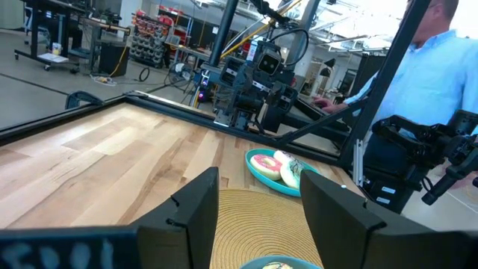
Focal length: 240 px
**Question:** Is the donut @ (291,169) found on the right side of the jaws from the camera's view?
**Answer:** yes

**Question:** If the gripper moves 20 centimetres in the direction it points, is it still short of the donut @ (291,169), or not?
**Answer:** yes

